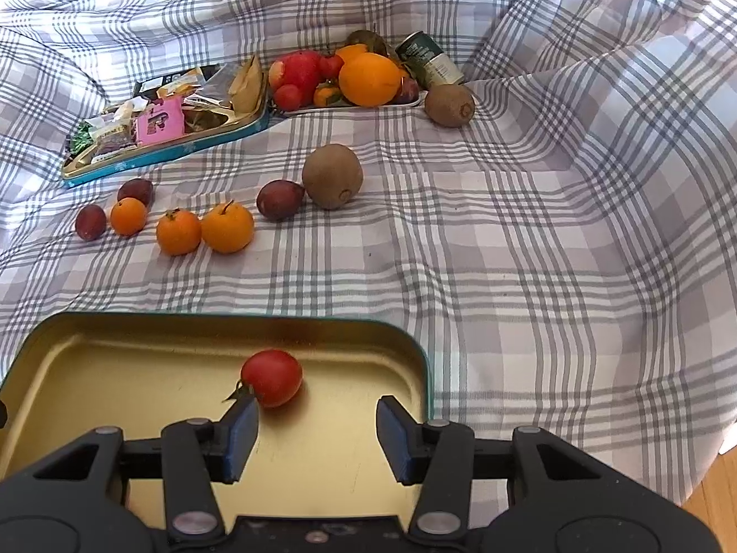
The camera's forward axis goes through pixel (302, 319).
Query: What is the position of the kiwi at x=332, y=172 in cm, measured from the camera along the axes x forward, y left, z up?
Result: (34.1, -1.1, 11.0)
